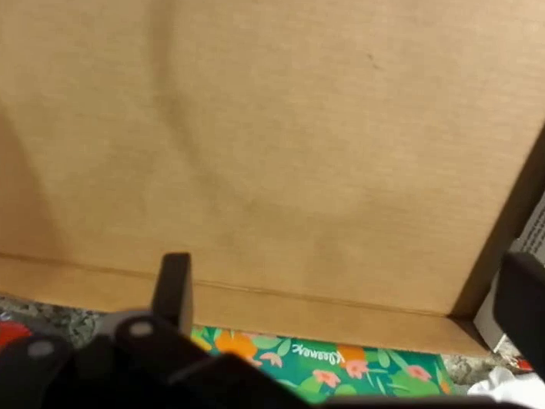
- Guess how far the cardboard tray located at (332, 112) is from the lens. No need to be exact. Spell it out.
- Thirty-seven centimetres
- Could you estimate how far the point at (220, 73) is from the camera? No need to be exact. Spell it out.
- Thirty-five centimetres
- Along the viewing direction, how far away is the point at (509, 311)? No need to be exact. Spell it out.
- Sixteen centimetres
- Between the cardboard tray located at (332, 112) and the point at (456, 63), how far is it? No need to be exact. Spell it out.
- Eight centimetres
- which one closer to camera, the point at (359, 279) or the point at (142, 155)?
- The point at (142, 155)
